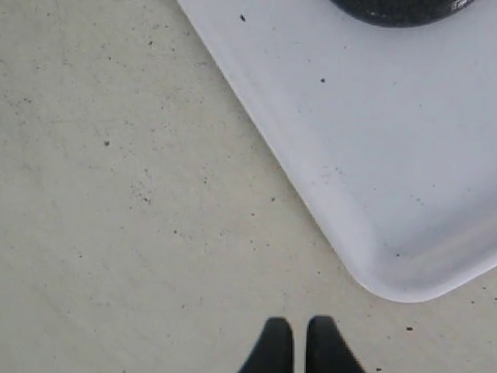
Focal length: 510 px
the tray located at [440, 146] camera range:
23.0 cm.
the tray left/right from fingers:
Right: 6.5 cm.
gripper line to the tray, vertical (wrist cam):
Up: 2.2 cm.
